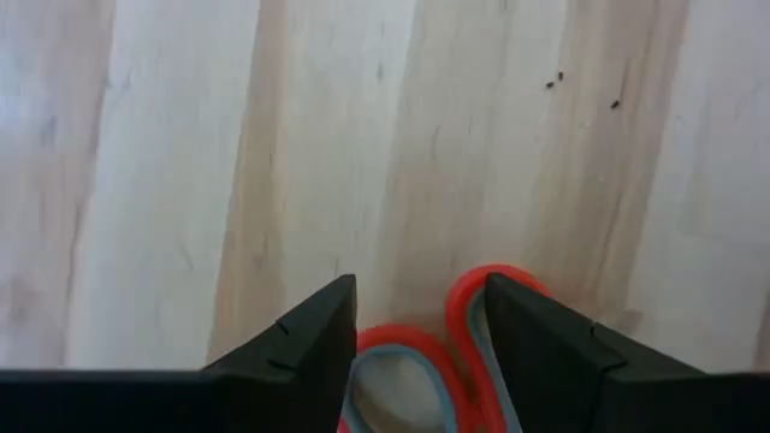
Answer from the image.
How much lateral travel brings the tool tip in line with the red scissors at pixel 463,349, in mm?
right 12 millimeters

